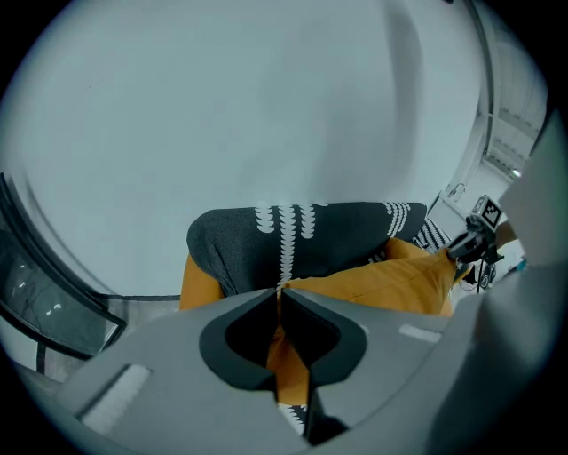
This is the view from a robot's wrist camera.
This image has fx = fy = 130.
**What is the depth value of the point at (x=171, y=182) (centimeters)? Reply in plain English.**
Maybe 26.3 cm.

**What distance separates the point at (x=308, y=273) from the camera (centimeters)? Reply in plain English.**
About 52.8 cm.

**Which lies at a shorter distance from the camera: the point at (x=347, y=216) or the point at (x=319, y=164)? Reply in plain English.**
That's the point at (x=319, y=164).

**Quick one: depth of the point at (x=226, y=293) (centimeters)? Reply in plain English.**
Estimated at 38.4 cm.

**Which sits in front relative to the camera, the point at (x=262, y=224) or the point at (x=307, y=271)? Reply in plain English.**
The point at (x=262, y=224) is the nearer one.

